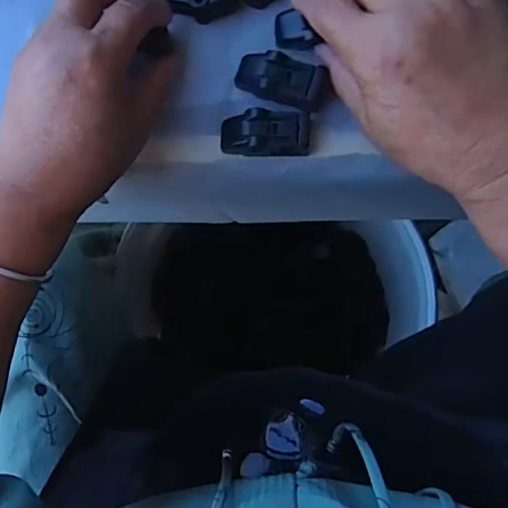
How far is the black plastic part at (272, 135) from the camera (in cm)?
31.8
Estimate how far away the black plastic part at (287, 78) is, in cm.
32.1
